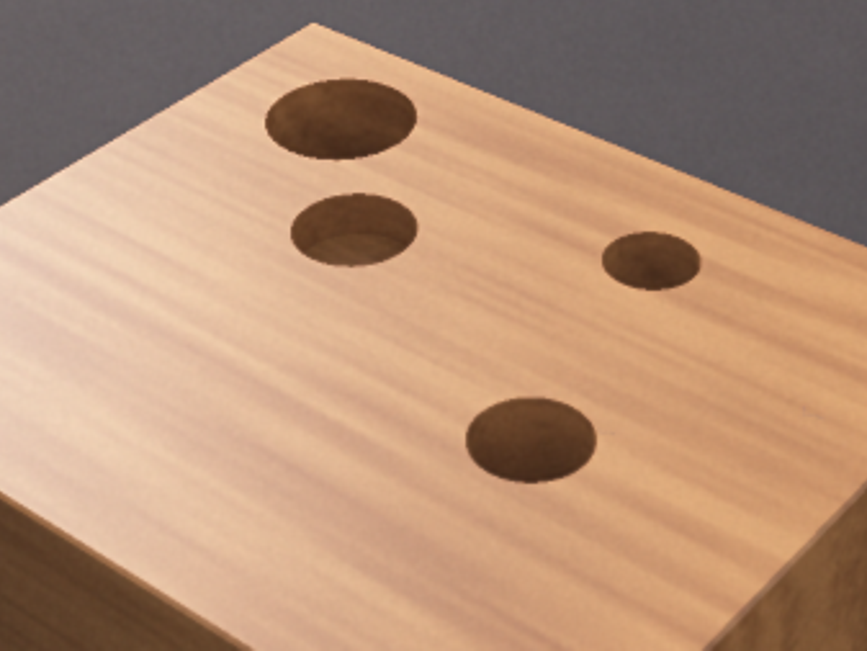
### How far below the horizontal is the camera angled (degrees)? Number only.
38

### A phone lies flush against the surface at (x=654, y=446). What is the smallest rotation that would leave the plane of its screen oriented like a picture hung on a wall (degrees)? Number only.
90

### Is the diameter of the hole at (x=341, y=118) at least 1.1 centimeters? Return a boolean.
True

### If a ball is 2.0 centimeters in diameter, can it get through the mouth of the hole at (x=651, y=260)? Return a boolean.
False

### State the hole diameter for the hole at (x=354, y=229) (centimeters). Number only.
1.6

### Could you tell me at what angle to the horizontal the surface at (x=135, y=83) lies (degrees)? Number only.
0

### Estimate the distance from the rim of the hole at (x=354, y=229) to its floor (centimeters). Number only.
0.6

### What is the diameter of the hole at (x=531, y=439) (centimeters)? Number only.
1.5

